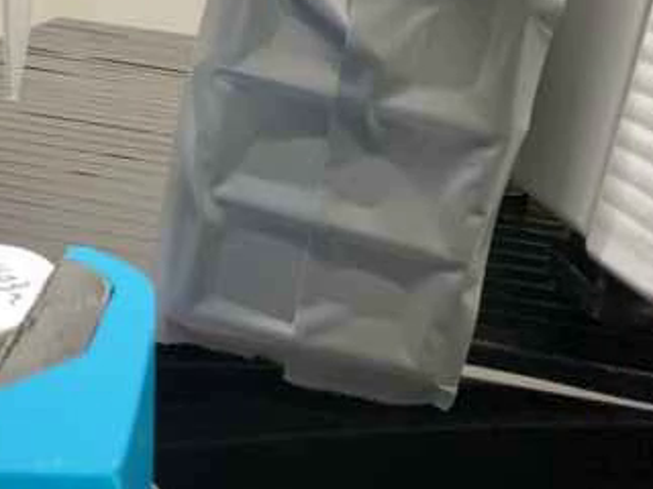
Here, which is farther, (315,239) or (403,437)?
(403,437)

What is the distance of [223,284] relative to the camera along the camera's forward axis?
0.834ft

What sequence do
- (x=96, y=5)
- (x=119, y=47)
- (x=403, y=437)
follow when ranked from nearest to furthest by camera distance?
(x=403, y=437) < (x=119, y=47) < (x=96, y=5)

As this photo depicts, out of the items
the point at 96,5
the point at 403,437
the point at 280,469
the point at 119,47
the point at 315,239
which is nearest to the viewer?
the point at 315,239

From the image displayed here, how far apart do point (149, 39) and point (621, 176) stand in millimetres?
551

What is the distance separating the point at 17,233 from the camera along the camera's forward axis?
0.312 meters

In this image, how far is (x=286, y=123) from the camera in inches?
9.22

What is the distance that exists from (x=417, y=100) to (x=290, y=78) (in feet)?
0.108

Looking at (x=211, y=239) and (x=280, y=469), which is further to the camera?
(x=280, y=469)

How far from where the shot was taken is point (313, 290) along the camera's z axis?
0.253 metres

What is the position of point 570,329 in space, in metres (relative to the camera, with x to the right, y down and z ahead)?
(0.079, 0.027, 0.305)

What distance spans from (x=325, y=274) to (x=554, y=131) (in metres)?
0.087

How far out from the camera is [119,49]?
66.4 cm

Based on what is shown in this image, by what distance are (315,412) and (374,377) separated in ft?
0.860

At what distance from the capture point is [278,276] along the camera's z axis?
0.252 meters

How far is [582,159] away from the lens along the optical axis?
0.262m

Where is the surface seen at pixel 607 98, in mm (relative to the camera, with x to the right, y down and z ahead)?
(75, -40, 252)

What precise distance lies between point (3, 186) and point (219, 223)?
0.148 meters

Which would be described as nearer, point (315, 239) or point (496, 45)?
point (496, 45)

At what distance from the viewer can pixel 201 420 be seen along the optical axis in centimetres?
49.0

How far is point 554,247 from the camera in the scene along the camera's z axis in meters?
0.283

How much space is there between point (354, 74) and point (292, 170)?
1.22 inches

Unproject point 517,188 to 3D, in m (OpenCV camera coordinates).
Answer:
(0.063, -0.019, 0.306)
